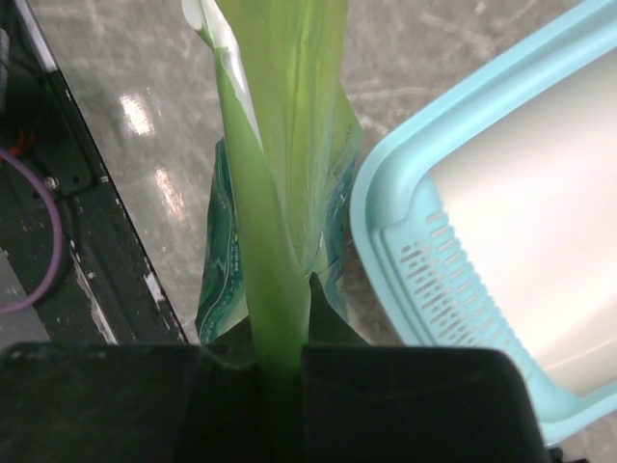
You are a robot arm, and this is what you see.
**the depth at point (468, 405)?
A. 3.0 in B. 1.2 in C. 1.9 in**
B

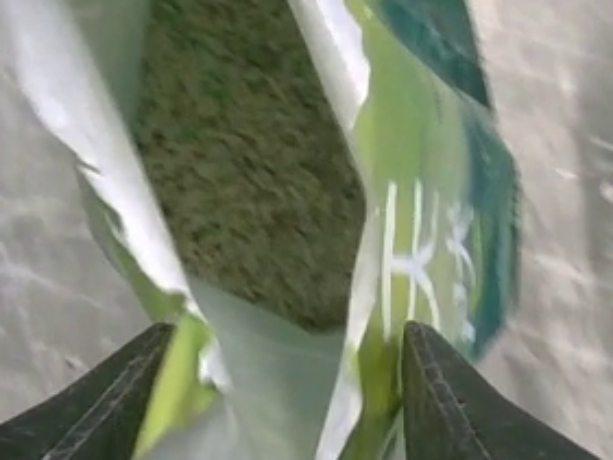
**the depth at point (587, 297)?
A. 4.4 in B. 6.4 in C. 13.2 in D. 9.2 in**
C

